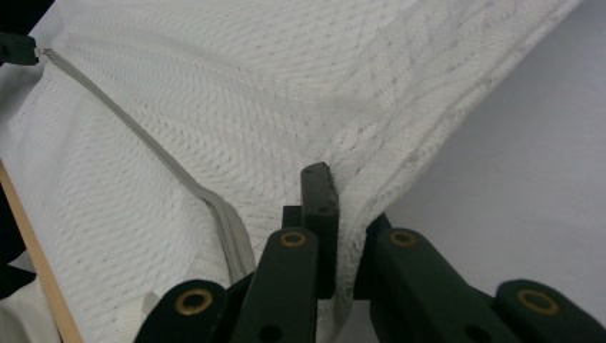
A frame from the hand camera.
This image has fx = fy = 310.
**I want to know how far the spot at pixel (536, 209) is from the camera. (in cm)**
Roughly 11 centimetres.

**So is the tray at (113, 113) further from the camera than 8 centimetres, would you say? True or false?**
Not in the image.

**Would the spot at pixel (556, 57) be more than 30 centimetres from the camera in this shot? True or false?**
False.

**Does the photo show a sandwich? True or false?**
False.

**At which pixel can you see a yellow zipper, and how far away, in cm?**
Can't see any yellow zipper.

